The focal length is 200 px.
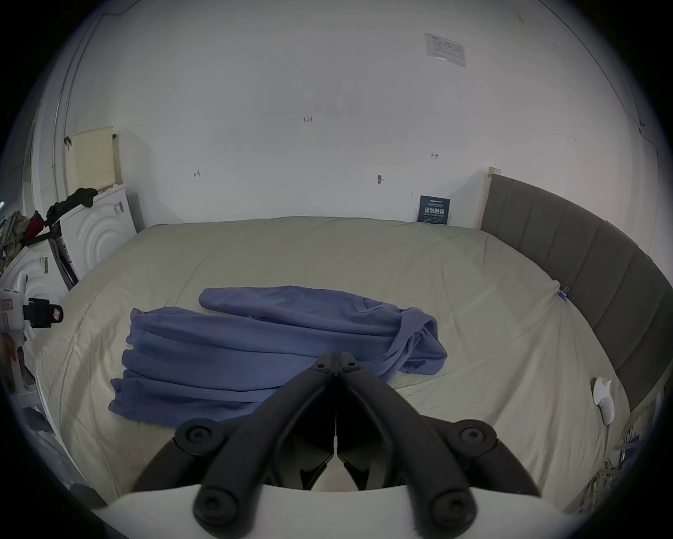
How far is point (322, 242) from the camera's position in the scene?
0.649 m

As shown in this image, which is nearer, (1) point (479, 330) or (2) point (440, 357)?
(2) point (440, 357)

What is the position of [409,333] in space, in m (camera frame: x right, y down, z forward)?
(0.096, 0.083, 0.243)

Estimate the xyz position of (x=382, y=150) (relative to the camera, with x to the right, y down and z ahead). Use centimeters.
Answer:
(21.5, -55.2, 80.4)

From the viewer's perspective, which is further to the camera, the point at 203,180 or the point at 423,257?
the point at 203,180

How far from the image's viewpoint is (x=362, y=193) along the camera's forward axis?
0.912 m

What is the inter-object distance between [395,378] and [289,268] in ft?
1.196

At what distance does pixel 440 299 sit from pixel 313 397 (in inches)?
16.27

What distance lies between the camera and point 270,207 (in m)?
0.946

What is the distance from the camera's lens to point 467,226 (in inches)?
37.99

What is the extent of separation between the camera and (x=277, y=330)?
0.269 metres

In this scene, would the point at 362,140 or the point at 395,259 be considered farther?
the point at 362,140

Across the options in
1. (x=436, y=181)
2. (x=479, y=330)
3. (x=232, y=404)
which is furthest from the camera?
(x=436, y=181)

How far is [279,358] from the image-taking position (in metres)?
0.246

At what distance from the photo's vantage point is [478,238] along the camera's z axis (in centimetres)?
71.2

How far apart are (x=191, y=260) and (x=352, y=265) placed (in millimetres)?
512

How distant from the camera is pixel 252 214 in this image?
962mm

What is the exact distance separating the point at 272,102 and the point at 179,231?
0.767 m

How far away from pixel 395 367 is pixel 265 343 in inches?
7.10

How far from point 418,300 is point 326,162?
29.31 inches

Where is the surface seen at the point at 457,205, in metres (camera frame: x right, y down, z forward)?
(0.651, -0.345, 0.914)

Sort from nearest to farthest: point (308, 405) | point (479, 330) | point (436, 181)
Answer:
point (308, 405), point (479, 330), point (436, 181)

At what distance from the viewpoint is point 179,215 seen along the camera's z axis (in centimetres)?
95.8
